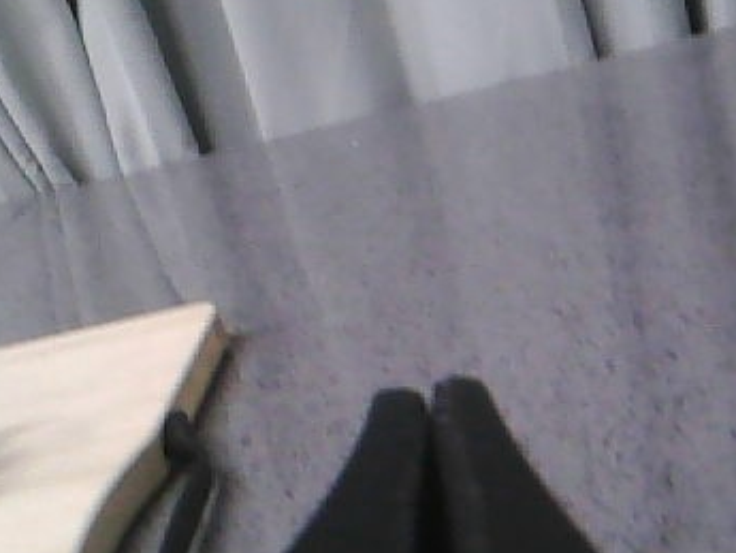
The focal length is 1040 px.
From the camera, how far is the spot at (135, 504) in centimeters? Answer in a sentence. The camera depth at the spot at (135, 504) is 33.4 cm.
How far away does the spot at (329, 511) sit from the point where this was shot in centimeters? Answer in a sentence. The depth of the spot at (329, 511) is 8.9 cm.
The spot at (67, 545) — depth in centimeters? Answer in a sentence. Along the camera's viewing axis, the spot at (67, 545) is 30.6 cm out.
Can you tell if the spot at (80, 428) is more than 80 cm away from the camera? True or false? false
What's the z-distance of the spot at (180, 50) from the camera in centimeters? Answer in a sentence. The spot at (180, 50) has a depth from the camera of 75.3 cm.
What distance is the spot at (24, 184) from the camera at in centimeters? Answer in a sentence. The camera depth at the spot at (24, 184) is 78.8 cm.
